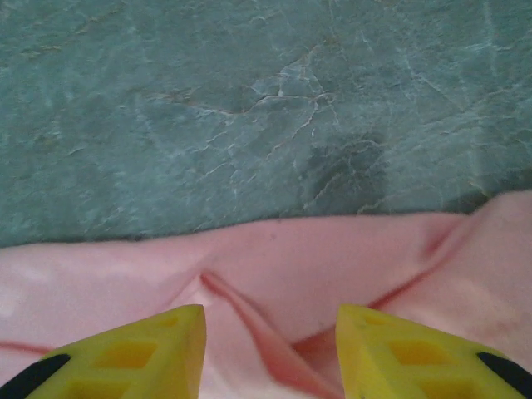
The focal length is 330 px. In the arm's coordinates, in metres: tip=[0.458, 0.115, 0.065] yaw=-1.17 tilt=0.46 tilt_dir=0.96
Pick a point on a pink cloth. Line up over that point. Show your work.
Pink cloth: pixel (270, 282)
Spot straight below the gripper: (295, 277)
Error right in the image: about -0.011 m
Error up in the image: about -0.002 m
Image right, in the arm's axes = (cos(yaw), sin(yaw)) = (cos(-1.17), sin(-1.17)) = (0.390, -0.921)
Image up, in the arm's axes = (-sin(yaw), cos(yaw)) = (0.921, 0.390)
Move = error right * image right + error up * image up = -0.011 * (0.390, -0.921) + (-0.002) * (0.921, 0.390) = (-0.006, 0.009) m
New position = tip + move = (0.458, 0.115) + (-0.006, 0.009) = (0.452, 0.124) m
Distance to move = sqrt((-0.006)^2 + 0.009^2) = 0.011 m
Lined up before the move (within 0.02 m)? 0.011 < 0.02, so yes
